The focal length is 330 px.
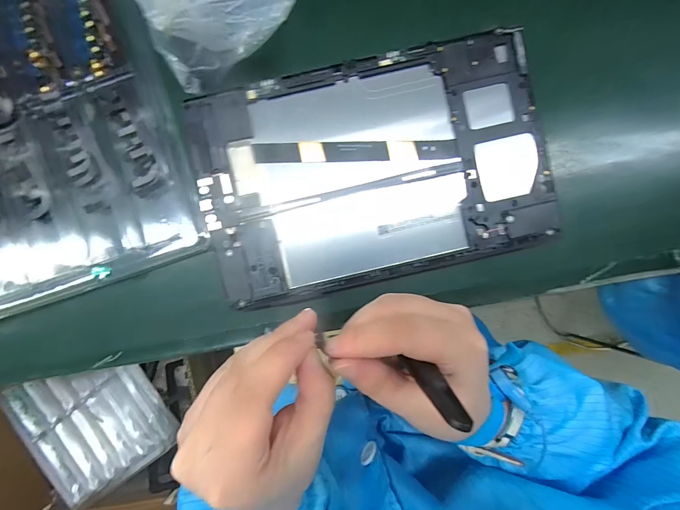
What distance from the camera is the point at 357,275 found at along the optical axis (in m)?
0.235

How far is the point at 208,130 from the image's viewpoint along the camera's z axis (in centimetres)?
23.0

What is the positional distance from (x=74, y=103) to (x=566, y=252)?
0.388m

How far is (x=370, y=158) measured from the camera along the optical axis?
23.2 centimetres

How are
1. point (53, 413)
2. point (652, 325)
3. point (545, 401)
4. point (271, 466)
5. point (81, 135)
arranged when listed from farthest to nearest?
point (652, 325), point (53, 413), point (81, 135), point (545, 401), point (271, 466)

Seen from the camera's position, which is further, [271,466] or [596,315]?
[596,315]

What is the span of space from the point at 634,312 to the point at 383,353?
74.0 centimetres

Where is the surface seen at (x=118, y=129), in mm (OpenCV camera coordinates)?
(-166, -94, 246)

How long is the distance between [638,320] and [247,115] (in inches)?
30.97

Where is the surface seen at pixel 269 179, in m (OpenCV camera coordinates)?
(-0.050, -0.054, 0.232)

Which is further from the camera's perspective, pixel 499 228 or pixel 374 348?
pixel 499 228

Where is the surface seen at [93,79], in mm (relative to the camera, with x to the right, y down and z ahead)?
(-179, -128, 240)

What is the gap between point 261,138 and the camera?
0.231 metres

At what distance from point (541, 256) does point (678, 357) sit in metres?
0.566

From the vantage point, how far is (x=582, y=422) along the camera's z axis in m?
0.224

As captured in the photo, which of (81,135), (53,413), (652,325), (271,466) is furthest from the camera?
(652,325)

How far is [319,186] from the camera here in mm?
232

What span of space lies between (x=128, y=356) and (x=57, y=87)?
209 millimetres

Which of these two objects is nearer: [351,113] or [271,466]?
[271,466]

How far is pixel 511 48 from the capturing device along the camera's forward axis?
0.231 m

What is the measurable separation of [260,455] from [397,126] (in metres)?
0.211

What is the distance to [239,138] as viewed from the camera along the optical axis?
0.230 metres

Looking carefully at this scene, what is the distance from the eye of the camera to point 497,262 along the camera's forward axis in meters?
0.250
